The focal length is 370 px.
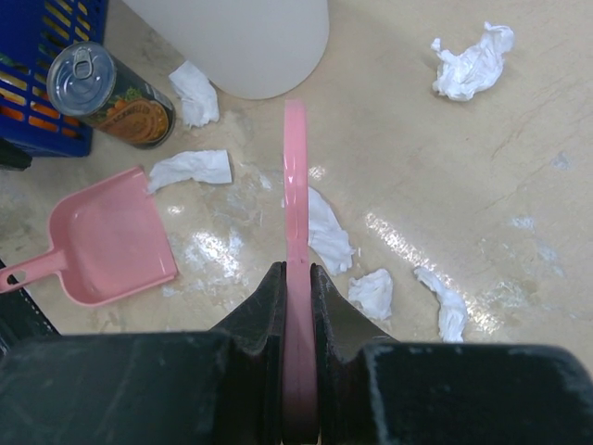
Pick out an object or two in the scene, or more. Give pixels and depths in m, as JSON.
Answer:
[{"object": "pink brush", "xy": [295, 176], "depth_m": 0.144}, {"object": "can", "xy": [107, 93], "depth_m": 0.336}]

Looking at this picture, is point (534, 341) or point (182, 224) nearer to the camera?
point (534, 341)

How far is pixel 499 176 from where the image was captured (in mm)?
362

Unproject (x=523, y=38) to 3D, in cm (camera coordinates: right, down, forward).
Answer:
(22.5, -19.5, 37.0)

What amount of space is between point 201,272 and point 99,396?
400 mm

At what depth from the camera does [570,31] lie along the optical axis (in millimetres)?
362

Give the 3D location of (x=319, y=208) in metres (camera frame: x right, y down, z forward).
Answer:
(0.016, -0.021, 0.389)

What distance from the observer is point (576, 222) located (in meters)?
0.344

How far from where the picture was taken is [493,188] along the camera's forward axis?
14.25 inches

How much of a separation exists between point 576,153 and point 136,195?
478mm

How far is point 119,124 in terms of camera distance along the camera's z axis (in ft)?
1.221

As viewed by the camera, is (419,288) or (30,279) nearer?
(419,288)

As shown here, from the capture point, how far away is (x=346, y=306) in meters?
0.100

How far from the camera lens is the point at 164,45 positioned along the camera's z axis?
17.87 inches

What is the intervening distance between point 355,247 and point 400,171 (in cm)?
9.2

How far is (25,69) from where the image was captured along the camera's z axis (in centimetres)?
36.0

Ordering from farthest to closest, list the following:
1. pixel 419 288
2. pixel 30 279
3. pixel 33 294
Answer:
pixel 33 294 > pixel 30 279 > pixel 419 288

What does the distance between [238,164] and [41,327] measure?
32.0cm
